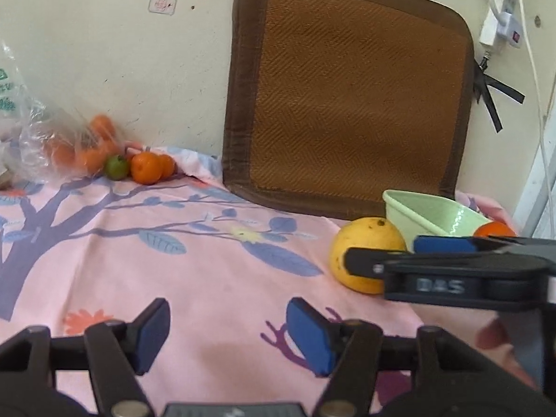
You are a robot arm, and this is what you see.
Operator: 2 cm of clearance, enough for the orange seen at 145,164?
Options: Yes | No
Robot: No
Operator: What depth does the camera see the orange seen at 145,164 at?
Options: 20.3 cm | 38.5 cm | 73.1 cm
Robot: 38.5 cm
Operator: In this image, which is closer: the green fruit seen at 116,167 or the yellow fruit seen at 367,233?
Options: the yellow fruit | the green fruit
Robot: the yellow fruit
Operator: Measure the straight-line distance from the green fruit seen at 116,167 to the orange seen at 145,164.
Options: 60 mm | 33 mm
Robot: 33 mm
